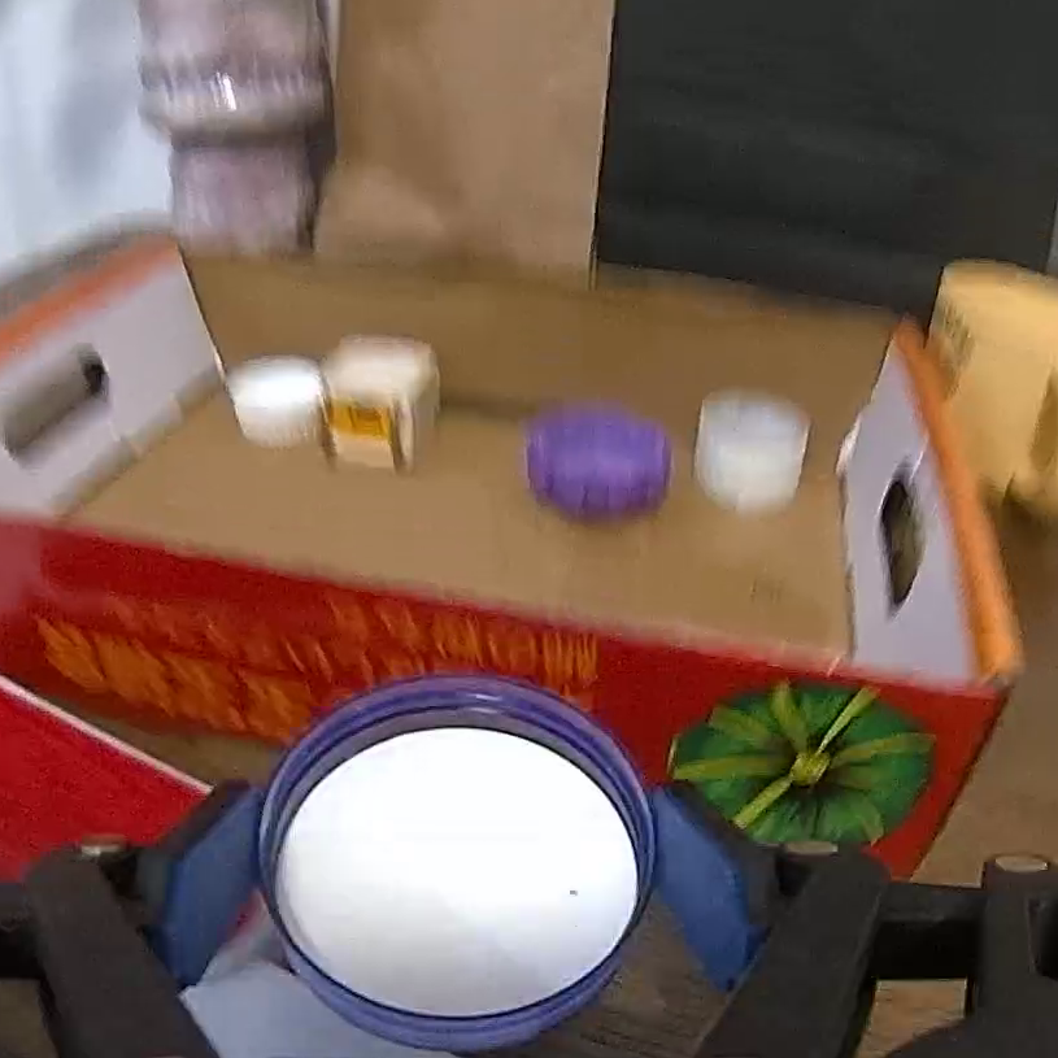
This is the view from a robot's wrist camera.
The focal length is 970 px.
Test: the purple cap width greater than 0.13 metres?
Nope
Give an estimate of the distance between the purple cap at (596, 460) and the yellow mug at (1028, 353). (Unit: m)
0.195 metres
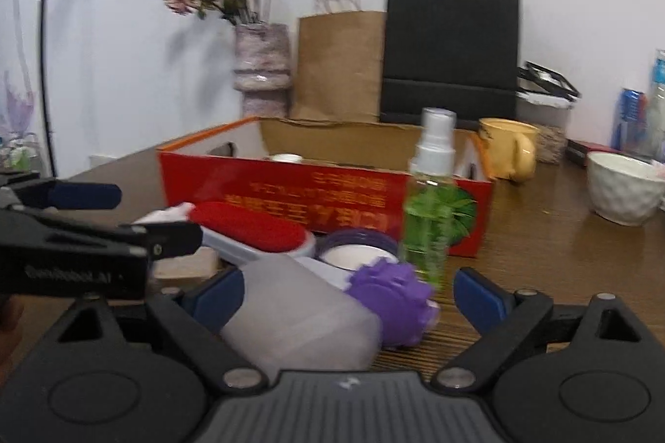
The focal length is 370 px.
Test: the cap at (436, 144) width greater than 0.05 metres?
Nope
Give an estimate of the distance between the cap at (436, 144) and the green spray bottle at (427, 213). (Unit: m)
0.045 metres
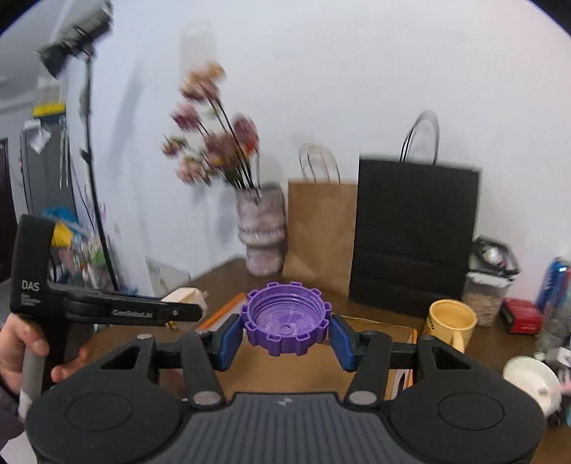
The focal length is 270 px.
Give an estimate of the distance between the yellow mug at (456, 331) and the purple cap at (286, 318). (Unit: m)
0.365 metres
